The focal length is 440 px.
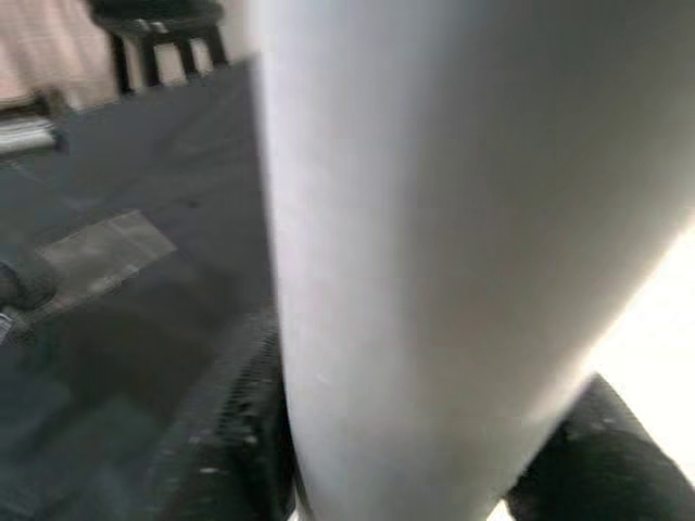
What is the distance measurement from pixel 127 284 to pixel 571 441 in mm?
283

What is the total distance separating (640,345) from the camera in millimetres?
269

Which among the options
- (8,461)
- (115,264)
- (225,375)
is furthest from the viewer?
(115,264)

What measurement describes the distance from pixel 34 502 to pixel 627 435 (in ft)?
0.770

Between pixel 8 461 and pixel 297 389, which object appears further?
pixel 8 461

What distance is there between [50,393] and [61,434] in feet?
0.087

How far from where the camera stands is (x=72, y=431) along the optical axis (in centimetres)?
21.5

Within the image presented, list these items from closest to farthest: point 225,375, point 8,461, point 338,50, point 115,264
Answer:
point 338,50
point 225,375
point 8,461
point 115,264

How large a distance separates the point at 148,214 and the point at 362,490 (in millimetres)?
323

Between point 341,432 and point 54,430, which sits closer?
point 341,432

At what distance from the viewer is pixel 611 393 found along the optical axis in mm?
68

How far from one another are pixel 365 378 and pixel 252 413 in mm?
17

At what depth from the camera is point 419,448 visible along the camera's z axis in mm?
61

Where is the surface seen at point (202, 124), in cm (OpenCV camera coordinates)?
(-14.9, -13.3, 44.3)

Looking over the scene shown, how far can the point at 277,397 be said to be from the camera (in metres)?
0.064

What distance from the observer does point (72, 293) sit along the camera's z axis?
276 millimetres

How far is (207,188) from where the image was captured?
364 mm

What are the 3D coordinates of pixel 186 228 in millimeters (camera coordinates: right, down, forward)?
(-122, -20, 328)

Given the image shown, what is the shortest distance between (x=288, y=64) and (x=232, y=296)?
0.248 m

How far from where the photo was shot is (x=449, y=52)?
41 mm

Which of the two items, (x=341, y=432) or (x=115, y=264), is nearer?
(x=341, y=432)

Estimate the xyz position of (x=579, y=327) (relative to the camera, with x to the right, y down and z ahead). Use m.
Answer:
(0.029, 0.009, 0.056)

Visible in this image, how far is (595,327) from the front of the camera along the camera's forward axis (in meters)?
0.057
